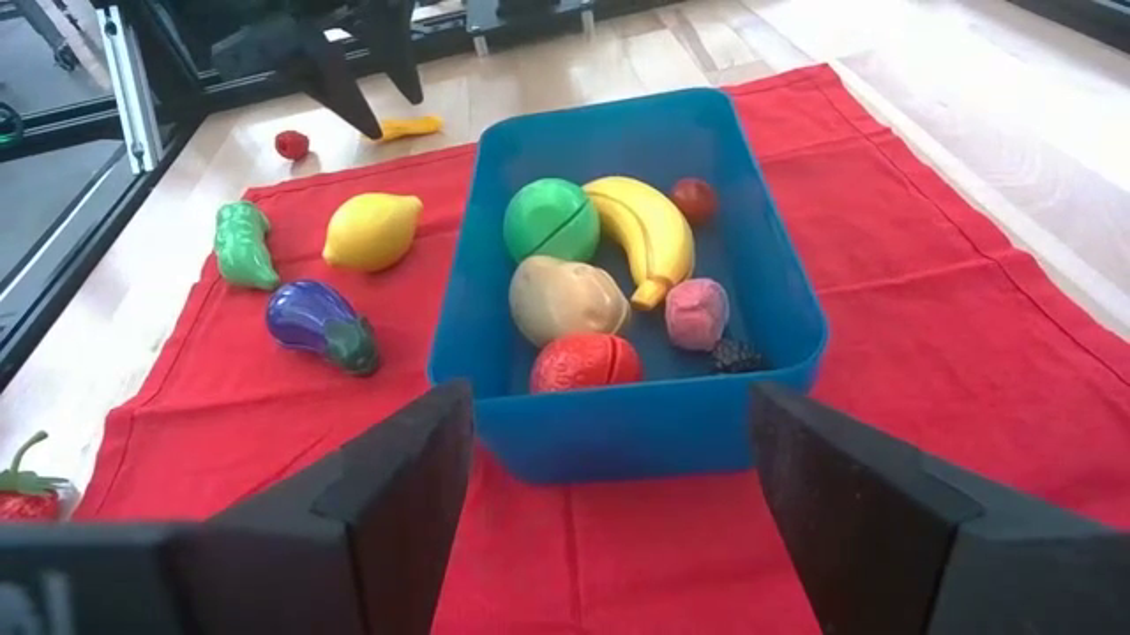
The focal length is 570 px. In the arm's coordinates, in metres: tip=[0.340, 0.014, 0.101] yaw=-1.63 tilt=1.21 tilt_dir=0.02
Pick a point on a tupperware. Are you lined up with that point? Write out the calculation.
Tupperware: at (772, 353)
Spot straight below the gripper: (664, 621)
Offset right in the picture ≈ 0.056 m
Offset up in the picture ≈ 0.092 m
Picture right, in the arm's axes = (cos(yaw), sin(yaw)) = (cos(-1.63), sin(-1.63)) = (-0.059, -0.998)
Picture up, in the arm's axes = (-sin(yaw), cos(yaw)) = (0.998, -0.059)
Move = offset right × picture right + offset up × picture up = 0.056 × (-0.059, -0.998) + 0.092 × (0.998, -0.059) = (0.089, -0.061) m
Target = tip + move = (0.340, 0.014) + (0.089, -0.061) = (0.429, -0.047) m
Length of the move = √(0.089² + (-0.061)²) = 0.108 m
Lined up (within 0.02 m)? 0.108 ≥ 0.02, so no
